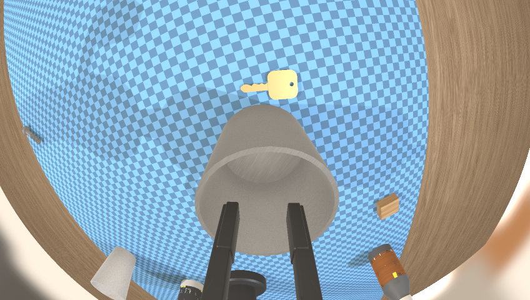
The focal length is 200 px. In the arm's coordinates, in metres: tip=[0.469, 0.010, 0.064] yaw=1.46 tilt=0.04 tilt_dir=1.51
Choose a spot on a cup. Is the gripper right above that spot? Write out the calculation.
Cup: at (115, 274)
Where the gripper would land: (260, 148)
Error right in the picture ≈ -0.248 m
Error up in the picture ≈ -0.209 m
Picture right, in the arm's axes = (cos(yaw), sin(yaw)) = (cos(1.46), sin(1.46)) = (0.111, 0.994)
Picture up, in the arm's axes = (-sin(yaw), cos(yaw)) = (-0.994, 0.111)
Move = error right × picture right + error up × picture up = -0.248 × (0.111, 0.994) + (-0.209) × (-0.994, 0.111) = (0.180, -0.270) m
Target = tip + move = (0.469, 0.010) + (0.180, -0.270) = (0.649, -0.260) m
Distance to move = √(0.180² + (-0.270)²) = 0.324 m
Lined up (within 0.02 m)? 0.324 ≥ 0.02, so no
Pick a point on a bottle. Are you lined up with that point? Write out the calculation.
Bottle: at (390, 273)
Where the gripper would land: (260, 148)
Error right in the picture ≈ 0.218 m
Error up in the picture ≈ -0.202 m
Picture right, in the arm's axes = (cos(yaw), sin(yaw)) = (cos(1.46), sin(1.46)) = (0.111, 0.994)
Picture up, in the arm's axes = (-sin(yaw), cos(yaw)) = (-0.994, 0.111)
Move = error right × picture right + error up × picture up = 0.218 × (0.111, 0.994) + (-0.202) × (-0.994, 0.111) = (0.225, 0.194) m
Target = tip + move = (0.469, 0.010) + (0.225, 0.194) = (0.694, 0.204) m
Distance to move = √(0.225² + 0.194²) = 0.297 m
Lined up (within 0.02 m)? 0.297 ≥ 0.02, so no
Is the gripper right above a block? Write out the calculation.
Block: at (387, 206)
Where the gripper would land: (260, 148)
Error right in the picture ≈ 0.176 m
Error up in the picture ≈ -0.082 m
Picture right, in the arm's axes = (cos(yaw), sin(yaw)) = (cos(1.46), sin(1.46)) = (0.111, 0.994)
Picture up, in the arm's axes = (-sin(yaw), cos(yaw)) = (-0.994, 0.111)
Move = error right × picture right + error up × picture up = 0.176 × (0.111, 0.994) + (-0.082) × (-0.994, 0.111) = (0.101, 0.166) m
Target = tip + move = (0.469, 0.010) + (0.101, 0.166) = (0.570, 0.176) m
Distance to move = √(0.101² + 0.166²) = 0.194 m
Lined up (within 0.02 m)? 0.194 ≥ 0.02, so no
